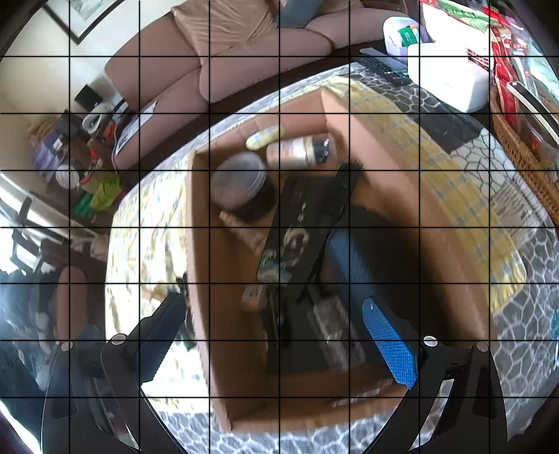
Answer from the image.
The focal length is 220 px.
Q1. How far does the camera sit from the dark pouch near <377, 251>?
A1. 0.160 metres.

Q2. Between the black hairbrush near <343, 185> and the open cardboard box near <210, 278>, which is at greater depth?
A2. The black hairbrush.

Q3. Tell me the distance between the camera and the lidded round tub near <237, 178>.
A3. 0.278 metres.

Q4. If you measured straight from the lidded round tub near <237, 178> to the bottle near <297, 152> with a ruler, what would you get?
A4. 0.088 metres.

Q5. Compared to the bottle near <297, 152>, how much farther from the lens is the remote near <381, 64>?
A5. 0.055 metres.

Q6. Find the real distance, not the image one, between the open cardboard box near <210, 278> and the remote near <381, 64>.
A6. 0.544 metres.

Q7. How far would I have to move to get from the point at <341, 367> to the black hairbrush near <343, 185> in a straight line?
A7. 0.206 metres.

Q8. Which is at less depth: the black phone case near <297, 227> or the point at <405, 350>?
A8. The point at <405, 350>.

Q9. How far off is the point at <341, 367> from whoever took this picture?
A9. 0.164 metres.

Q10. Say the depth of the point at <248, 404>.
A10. 0.154 metres.

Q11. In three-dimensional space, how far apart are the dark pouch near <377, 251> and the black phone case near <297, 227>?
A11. 0.123 metres.

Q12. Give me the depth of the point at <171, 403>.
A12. 0.232 metres.

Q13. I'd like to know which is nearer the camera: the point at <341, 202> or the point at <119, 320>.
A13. The point at <341, 202>.

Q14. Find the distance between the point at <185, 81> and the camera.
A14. 0.907 metres.

